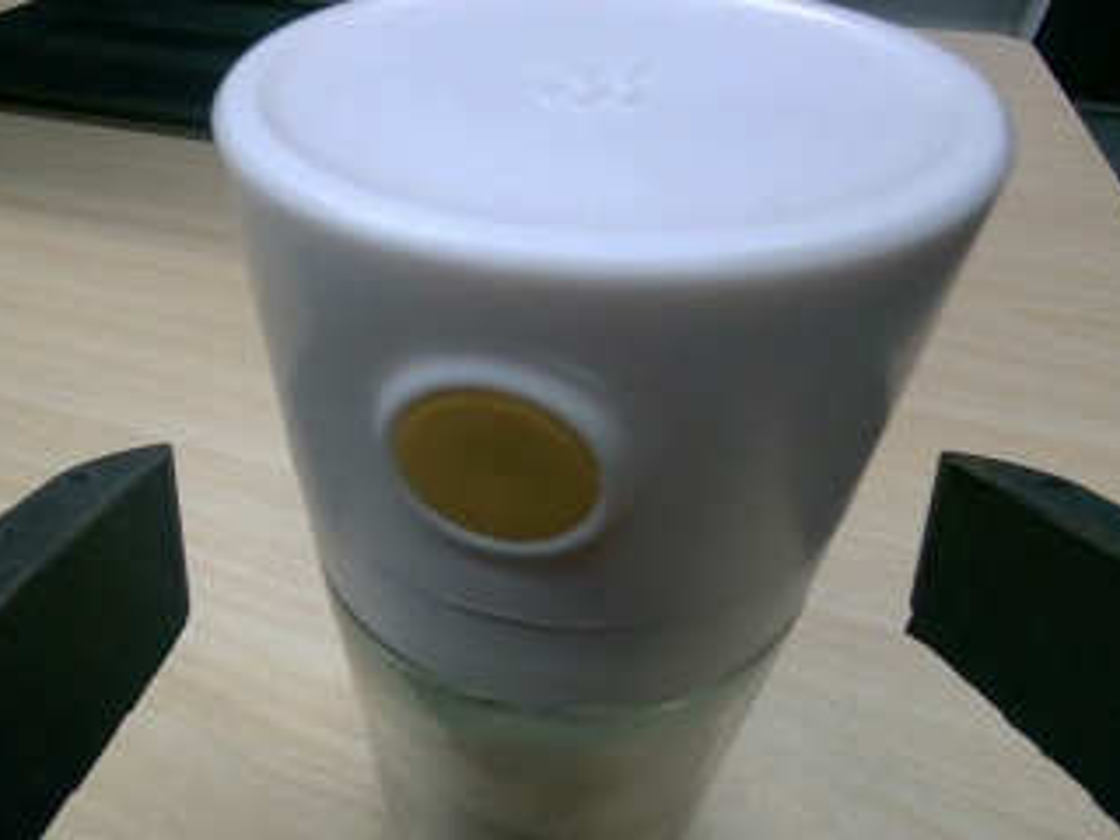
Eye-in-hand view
### Please estimate how far the white cap located at (610, 208) lies from the yellow button located at (498, 463).
[A] 1.6 cm
[B] 3.3 cm
[A] 1.6 cm

### Find the depth of the yellow button.
[A] 4.6 cm
[B] 2.4 cm
[A] 4.6 cm

### Find the depth of the white cap.
[A] 10.6 cm
[B] 4.3 cm
[C] 6.8 cm
[B] 4.3 cm

### will need to grip the yellow button, how wide is it
Give it in centimeters.
1.3 cm

